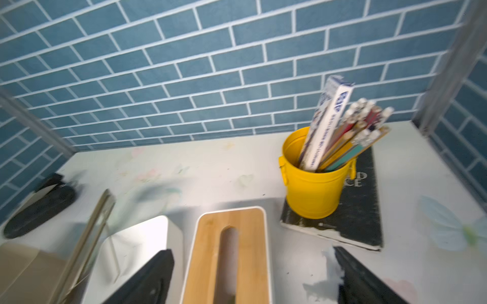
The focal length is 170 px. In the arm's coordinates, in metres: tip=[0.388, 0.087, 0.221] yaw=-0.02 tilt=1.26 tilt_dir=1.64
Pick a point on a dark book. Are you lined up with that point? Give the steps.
Dark book: pixel (364, 210)
Spot straight below the gripper: below the image
Error right in the image ~ 0.149 m
Error up in the image ~ 0.113 m
Image right, in the arm's axes = (cos(yaw), sin(yaw)) = (cos(-0.02), sin(-0.02)) = (1.000, -0.020)
Image up, in the arm's axes = (-sin(yaw), cos(yaw)) = (0.020, 1.000)
Move = error right * image right + error up * image up = 0.149 * (1.000, -0.020) + 0.113 * (0.020, 1.000) = (0.151, 0.110) m
Target = tip + move = (0.388, 0.087) + (0.151, 0.110) = (0.539, 0.197) m
Length of the move = sqrt(0.151**2 + 0.110**2) = 0.187 m
Lined up (within 0.02 m)? 0.187 >= 0.02, so no
